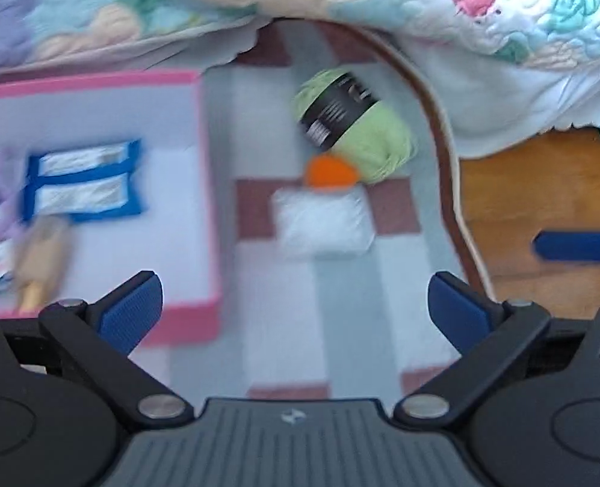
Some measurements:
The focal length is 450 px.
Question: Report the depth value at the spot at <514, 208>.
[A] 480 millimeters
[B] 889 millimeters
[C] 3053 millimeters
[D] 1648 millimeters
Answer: [A]

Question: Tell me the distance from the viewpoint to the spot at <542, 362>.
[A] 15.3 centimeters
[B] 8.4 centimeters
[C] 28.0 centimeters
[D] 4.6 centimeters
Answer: [B]

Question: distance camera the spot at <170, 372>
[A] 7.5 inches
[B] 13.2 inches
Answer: [B]

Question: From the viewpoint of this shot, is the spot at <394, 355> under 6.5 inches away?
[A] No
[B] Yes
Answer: [A]

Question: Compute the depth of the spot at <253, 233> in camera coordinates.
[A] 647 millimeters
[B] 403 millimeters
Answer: [B]

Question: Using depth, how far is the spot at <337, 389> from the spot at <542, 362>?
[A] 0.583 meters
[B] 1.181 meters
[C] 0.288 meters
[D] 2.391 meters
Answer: [C]

